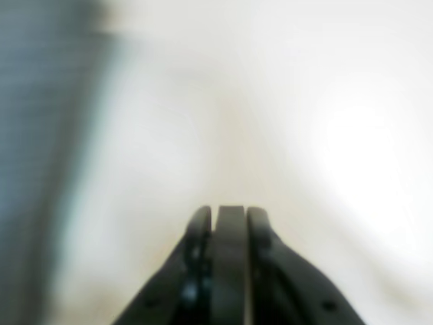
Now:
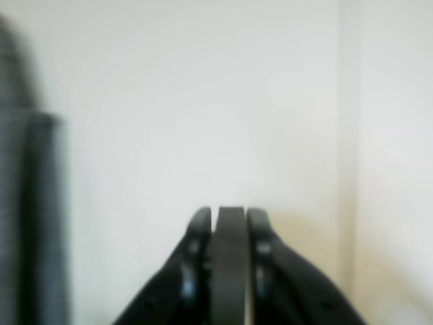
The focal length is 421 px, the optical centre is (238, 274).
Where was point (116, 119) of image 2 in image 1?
[229, 63]
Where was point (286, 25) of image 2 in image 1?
out of view
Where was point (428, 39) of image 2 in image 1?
out of view
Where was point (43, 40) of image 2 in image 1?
out of view
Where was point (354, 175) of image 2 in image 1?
out of view
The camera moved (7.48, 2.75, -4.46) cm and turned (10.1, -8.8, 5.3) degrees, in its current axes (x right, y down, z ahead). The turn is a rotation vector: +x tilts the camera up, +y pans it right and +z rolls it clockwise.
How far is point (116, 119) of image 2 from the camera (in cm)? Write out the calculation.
Same point in image 1: (229, 63)
Lens distortion: small
Without the rotation = (229, 63) rotated by (-10.1, 8.8, -5.3) degrees = (277, 147)
Shift in x = 277 - 116 = 161 px
Pixels from centre = 277 - 238 = 39 px
Depth = (focal length · move right - pixels from centre · move ahead) / shift = (421 · 7.48 - 39 · (-4.46)) / 161 = (3149.08 - (-173.94)) / 161 = 3323.02 / 161 = 20.6 cm
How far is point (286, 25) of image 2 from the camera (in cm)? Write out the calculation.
Same point in image 1: out of view, so can't triangulate
Depth ≈ 17.9 cm
